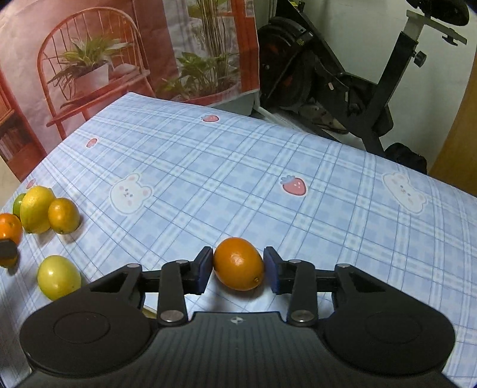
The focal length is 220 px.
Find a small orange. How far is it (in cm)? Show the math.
Position in the image: (238, 262)
Endpoints: (238, 237), (238, 291)
Size in the image = 291 - 237 = 54 px
Real size ≈ 3.3 cm
Depth = focal length · real size / size in the image = 220 · 3.3 / 54 = 13.4 cm
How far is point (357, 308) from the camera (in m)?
0.054
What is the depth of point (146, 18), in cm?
54.7
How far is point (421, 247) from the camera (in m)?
0.157
